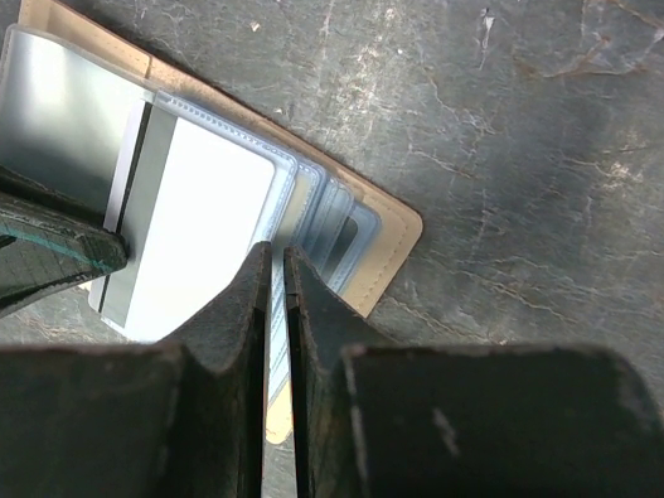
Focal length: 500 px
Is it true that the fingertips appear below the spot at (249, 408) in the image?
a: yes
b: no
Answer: b: no
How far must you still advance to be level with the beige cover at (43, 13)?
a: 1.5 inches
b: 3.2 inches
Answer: b: 3.2 inches
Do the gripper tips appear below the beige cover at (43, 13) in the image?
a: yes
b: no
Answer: a: yes
